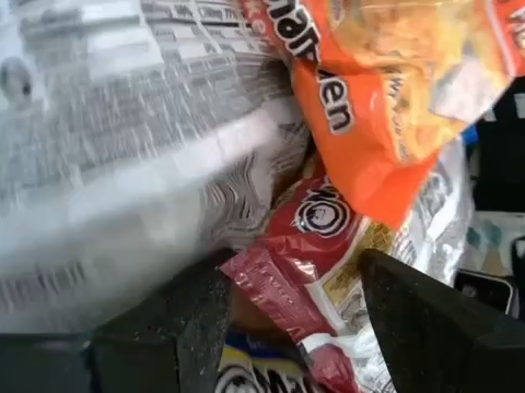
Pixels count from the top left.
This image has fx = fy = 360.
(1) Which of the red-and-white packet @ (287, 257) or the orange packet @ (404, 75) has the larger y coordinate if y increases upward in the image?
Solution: The orange packet.
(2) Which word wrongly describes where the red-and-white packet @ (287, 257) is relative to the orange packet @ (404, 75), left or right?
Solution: Right.
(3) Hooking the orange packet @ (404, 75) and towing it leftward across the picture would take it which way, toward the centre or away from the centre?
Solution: Toward the centre.
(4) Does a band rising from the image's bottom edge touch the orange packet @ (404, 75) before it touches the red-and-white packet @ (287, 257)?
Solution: No.
